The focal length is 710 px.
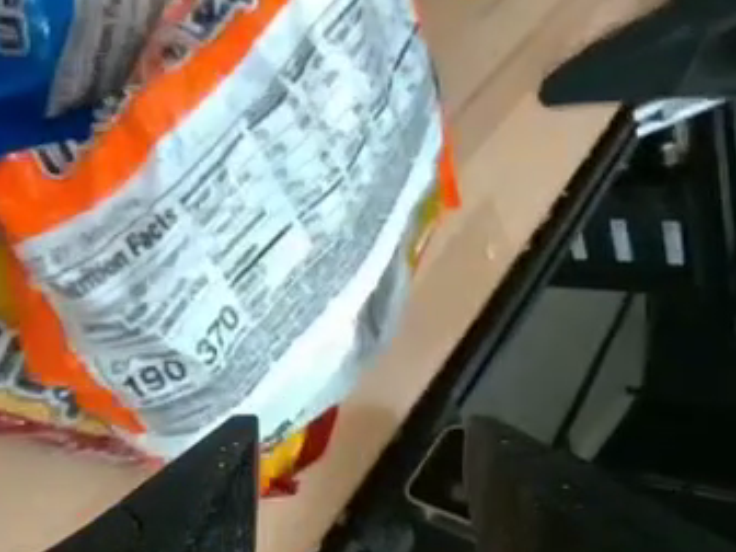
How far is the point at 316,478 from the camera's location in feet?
0.858

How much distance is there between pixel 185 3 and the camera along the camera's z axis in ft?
0.428

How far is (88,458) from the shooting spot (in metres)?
0.181

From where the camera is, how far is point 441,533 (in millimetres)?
276

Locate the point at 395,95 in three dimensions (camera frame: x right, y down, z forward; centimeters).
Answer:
(0.6, -4.1, 16.6)

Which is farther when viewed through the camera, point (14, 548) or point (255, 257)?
point (14, 548)

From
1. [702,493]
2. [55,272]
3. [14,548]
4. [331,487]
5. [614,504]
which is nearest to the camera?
[614,504]

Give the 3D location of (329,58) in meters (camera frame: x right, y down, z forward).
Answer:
(-0.008, -0.044, 0.145)

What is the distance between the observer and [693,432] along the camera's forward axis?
270.0cm

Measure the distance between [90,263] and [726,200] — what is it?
617mm

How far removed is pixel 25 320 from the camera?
12.8 cm

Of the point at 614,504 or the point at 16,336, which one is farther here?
the point at 16,336

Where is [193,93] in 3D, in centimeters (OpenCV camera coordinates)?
(-3.0, -3.2, 12.2)

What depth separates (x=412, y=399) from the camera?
1.020ft

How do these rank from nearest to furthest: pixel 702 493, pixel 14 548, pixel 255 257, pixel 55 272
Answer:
pixel 55 272 < pixel 255 257 < pixel 14 548 < pixel 702 493

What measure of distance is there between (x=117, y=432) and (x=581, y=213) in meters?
0.354

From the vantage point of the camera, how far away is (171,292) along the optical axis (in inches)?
4.93

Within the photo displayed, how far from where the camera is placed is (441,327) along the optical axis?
0.328 m

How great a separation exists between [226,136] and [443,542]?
0.663ft

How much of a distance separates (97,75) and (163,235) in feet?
0.106

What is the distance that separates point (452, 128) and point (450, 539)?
0.580 feet

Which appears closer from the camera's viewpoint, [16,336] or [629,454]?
[16,336]

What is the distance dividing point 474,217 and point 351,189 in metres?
0.201
